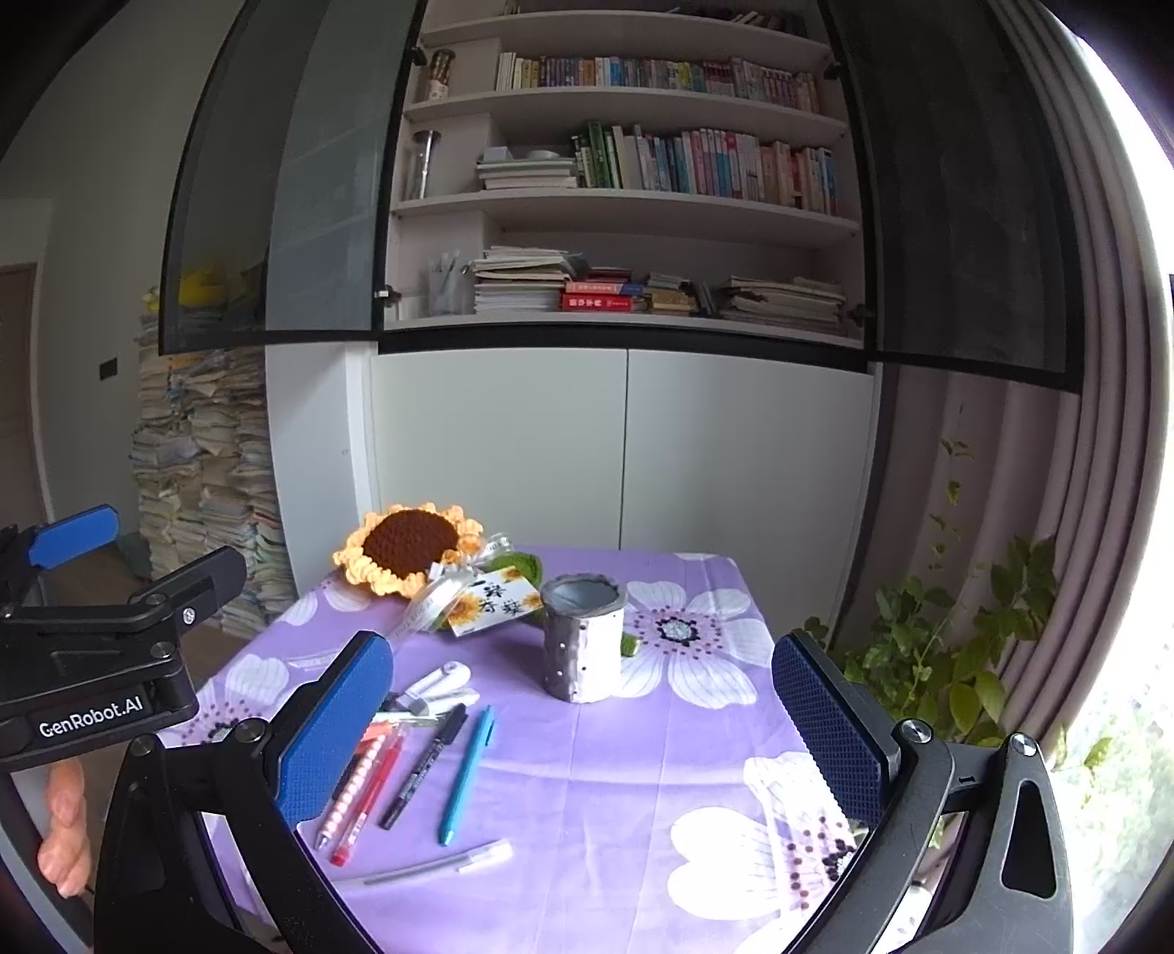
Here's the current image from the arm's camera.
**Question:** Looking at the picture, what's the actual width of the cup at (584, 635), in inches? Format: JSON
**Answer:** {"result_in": 2.6}

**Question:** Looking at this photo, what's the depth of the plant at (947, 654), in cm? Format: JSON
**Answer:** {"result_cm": 47.5}

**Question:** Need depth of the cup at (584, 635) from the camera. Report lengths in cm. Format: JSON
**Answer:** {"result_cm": 35.3}

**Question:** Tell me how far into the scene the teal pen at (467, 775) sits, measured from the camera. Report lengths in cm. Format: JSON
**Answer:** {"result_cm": 28.1}

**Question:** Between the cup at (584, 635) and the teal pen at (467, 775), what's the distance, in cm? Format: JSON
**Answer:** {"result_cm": 14.6}

